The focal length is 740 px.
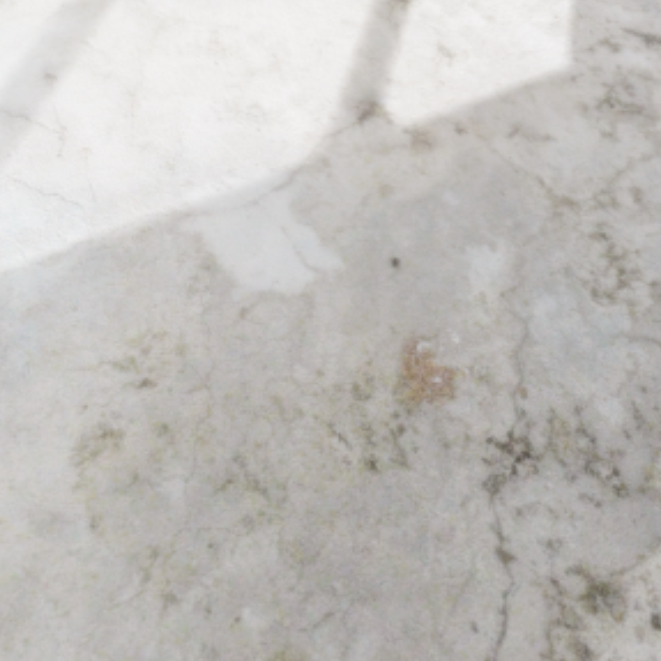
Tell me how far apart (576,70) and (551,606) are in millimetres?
1720

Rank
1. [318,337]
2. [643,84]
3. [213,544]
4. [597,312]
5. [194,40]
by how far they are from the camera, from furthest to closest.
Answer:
[643,84] → [194,40] → [597,312] → [318,337] → [213,544]

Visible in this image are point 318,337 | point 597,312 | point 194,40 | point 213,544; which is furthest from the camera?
point 194,40

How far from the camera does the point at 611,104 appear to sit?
2.42 meters

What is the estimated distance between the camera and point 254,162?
6.58 feet

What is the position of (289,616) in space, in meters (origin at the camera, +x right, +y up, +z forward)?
(-0.08, -0.55, 1.53)

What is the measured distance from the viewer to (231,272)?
6.03 feet

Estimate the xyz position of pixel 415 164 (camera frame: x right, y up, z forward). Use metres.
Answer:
(0.25, 0.49, 2.12)

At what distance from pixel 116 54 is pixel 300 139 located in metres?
0.61

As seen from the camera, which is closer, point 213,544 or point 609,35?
point 213,544

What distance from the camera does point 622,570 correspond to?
1.72 meters

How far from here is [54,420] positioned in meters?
1.59

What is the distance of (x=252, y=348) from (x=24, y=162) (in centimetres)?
78

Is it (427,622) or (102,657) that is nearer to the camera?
(102,657)

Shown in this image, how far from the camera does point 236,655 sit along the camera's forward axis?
148 cm

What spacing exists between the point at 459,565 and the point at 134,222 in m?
1.10

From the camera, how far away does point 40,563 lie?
57.9 inches

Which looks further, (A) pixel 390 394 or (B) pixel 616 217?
(B) pixel 616 217

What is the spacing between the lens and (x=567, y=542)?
1717 mm

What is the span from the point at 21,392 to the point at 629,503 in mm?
1391

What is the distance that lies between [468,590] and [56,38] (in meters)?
1.83

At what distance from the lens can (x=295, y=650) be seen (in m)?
1.50

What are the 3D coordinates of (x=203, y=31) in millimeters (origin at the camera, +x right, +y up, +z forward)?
(-399, 945, 2194)
